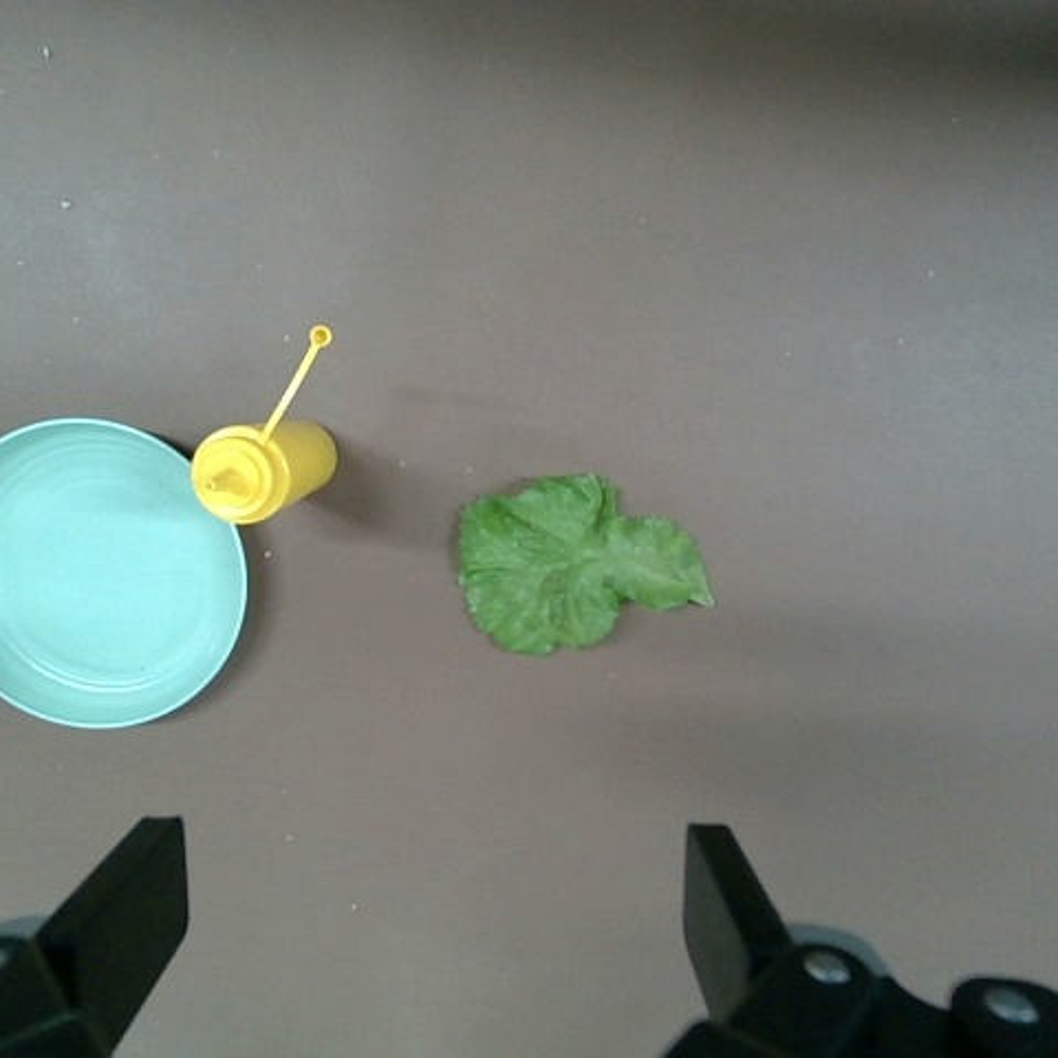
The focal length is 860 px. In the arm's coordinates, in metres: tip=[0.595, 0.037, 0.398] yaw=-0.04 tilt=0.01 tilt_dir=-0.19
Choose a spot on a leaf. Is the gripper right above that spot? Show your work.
Leaf: pixel (549, 556)
Going straight down, the gripper lands at: (467, 554)
Error right in the image ≈ 0.052 m
Error up in the image ≈ -0.002 m
Image right, in the arm's axes = (cos(yaw), sin(yaw)) = (cos(-0.04), sin(-0.04)) = (0.999, -0.040)
Image up, in the arm's axes = (-sin(yaw), cos(yaw)) = (0.040, 0.999)
Move = error right * image right + error up * image up = 0.052 * (0.999, -0.040) + (-0.002) * (0.040, 0.999) = (0.052, -0.004) m
Goal = tip + move = (0.595, 0.037) + (0.052, -0.004) = (0.647, 0.033) m
Distance to move = sqrt(0.052^2 + (-0.004)^2) = 0.052 m
Lined up (within 0.02 m)? 0.052 >= 0.02, so no
